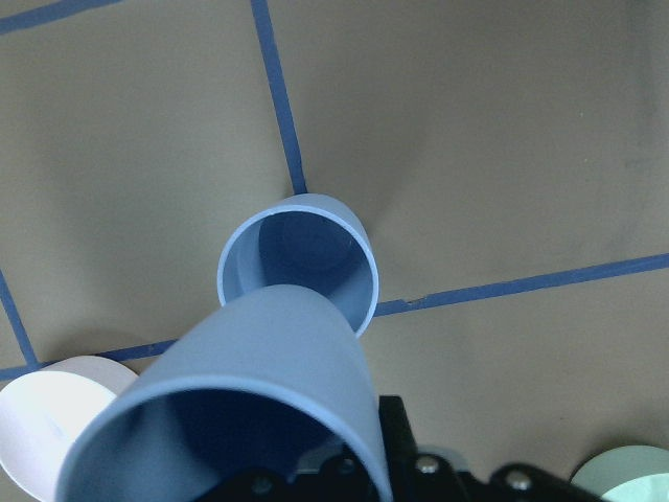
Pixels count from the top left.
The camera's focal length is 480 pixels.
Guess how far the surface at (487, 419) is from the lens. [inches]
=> Depth: 14.1 in.
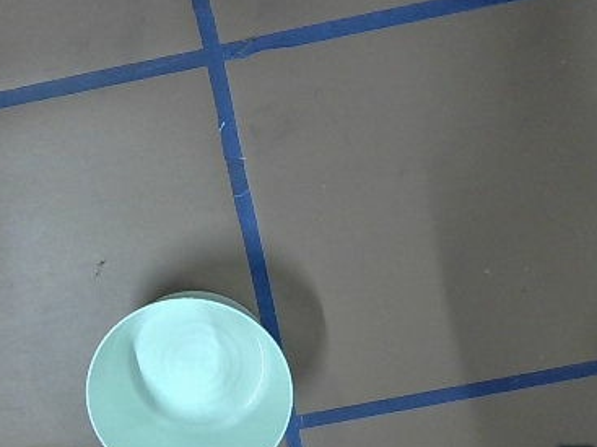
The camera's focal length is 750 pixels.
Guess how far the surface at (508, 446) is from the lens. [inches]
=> Depth: 19.8 in.
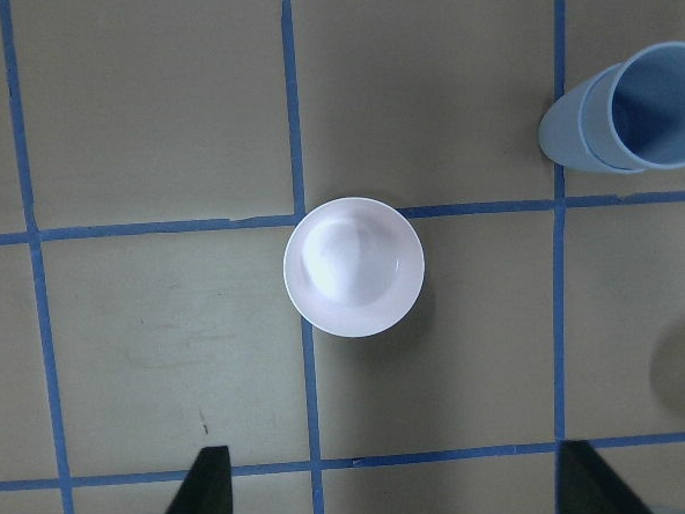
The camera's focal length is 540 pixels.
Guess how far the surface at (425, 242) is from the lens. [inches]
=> Depth: 19.5 in.
